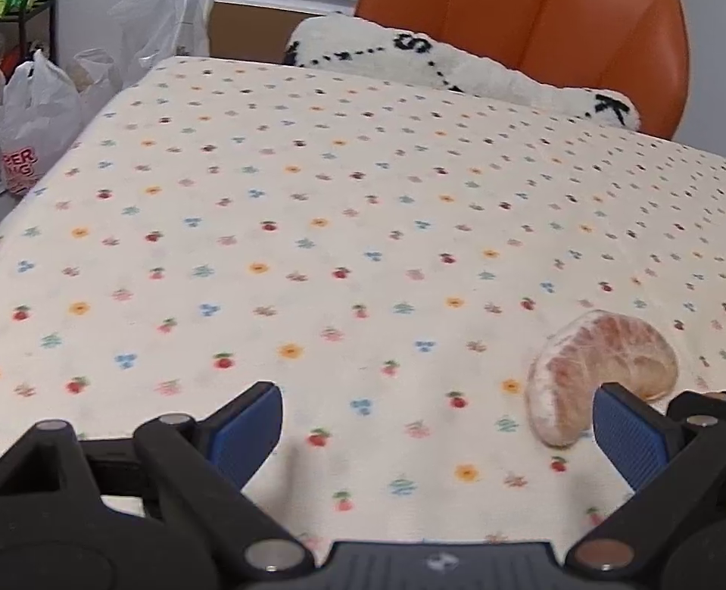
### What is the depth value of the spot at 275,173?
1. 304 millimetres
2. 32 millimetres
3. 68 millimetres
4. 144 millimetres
1. 304 millimetres

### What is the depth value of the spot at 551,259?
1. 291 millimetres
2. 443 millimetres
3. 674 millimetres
1. 291 millimetres

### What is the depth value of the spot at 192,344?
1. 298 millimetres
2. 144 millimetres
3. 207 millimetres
3. 207 millimetres

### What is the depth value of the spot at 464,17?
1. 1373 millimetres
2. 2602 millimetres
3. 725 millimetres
3. 725 millimetres

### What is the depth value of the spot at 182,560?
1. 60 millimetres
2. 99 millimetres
1. 60 millimetres

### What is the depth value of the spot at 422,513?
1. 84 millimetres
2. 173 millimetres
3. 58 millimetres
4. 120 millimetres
2. 173 millimetres

